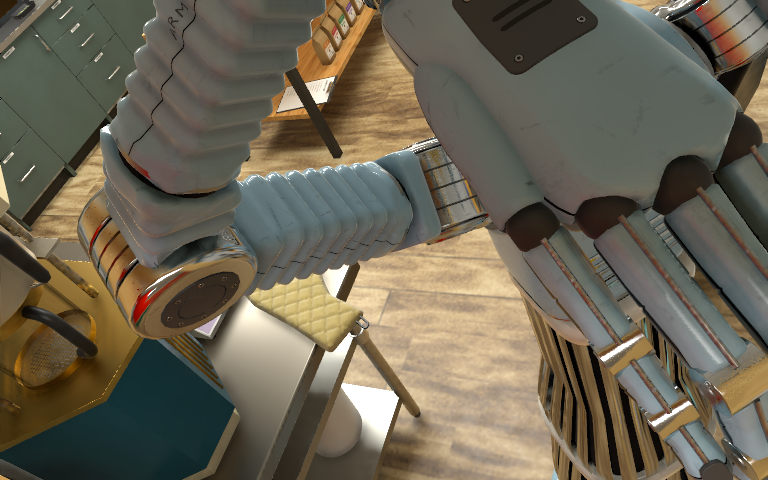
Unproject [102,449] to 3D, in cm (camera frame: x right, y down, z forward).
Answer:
(-53.1, 39.5, 119.0)

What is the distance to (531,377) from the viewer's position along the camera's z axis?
2.202 meters

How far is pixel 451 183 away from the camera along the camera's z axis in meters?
0.622

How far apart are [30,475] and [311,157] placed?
2468mm

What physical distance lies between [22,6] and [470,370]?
3775 millimetres

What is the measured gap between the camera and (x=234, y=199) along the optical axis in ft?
1.232

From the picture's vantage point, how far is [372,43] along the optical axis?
159.58 inches

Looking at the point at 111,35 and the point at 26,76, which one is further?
the point at 111,35

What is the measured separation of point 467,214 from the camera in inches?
24.50

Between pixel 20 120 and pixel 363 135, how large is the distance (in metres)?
2.244

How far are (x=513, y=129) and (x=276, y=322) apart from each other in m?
1.446

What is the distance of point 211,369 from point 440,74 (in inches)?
53.19

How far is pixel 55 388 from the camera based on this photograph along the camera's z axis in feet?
3.768

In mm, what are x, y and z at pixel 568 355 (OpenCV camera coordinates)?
(275, 172, 939)

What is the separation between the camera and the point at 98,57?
4453mm

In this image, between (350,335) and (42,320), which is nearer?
(42,320)

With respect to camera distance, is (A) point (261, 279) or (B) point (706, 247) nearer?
(B) point (706, 247)

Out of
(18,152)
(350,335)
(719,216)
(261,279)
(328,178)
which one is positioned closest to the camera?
(719,216)

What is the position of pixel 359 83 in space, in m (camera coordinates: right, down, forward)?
(-0.148, -0.943, 3.806)

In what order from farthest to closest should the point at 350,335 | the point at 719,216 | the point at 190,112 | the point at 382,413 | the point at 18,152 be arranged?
the point at 18,152 → the point at 382,413 → the point at 350,335 → the point at 190,112 → the point at 719,216

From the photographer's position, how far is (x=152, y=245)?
364 millimetres

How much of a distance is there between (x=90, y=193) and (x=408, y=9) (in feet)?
14.271

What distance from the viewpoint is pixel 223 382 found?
152.9cm
